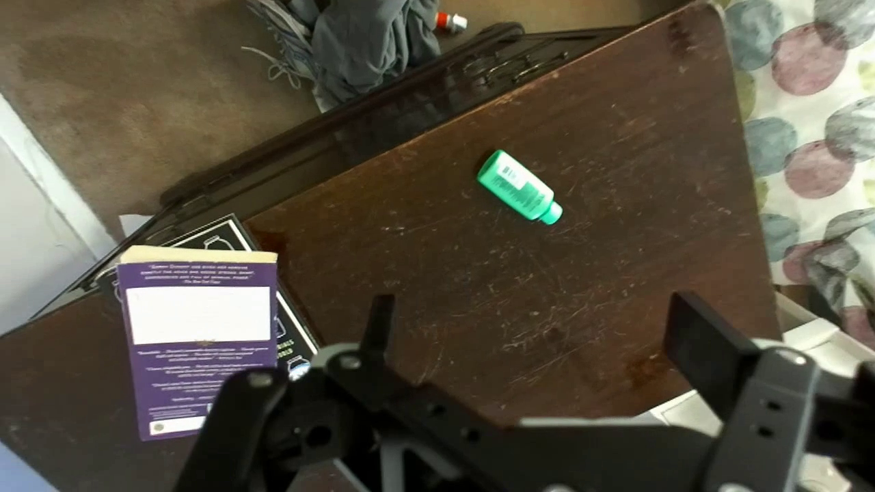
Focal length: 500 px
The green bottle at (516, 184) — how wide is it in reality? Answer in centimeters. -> Around 4.1 centimeters across.
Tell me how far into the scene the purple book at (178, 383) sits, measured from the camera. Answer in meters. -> 0.528 meters, roughly.
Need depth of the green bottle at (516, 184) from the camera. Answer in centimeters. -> That's 50.9 centimeters.
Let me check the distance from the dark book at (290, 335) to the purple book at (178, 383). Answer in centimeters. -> Around 12.3 centimeters, point to point.
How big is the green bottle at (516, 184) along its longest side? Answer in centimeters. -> Best guess, 8.8 centimeters.
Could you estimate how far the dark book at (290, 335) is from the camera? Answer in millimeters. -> Approximately 546 millimeters.
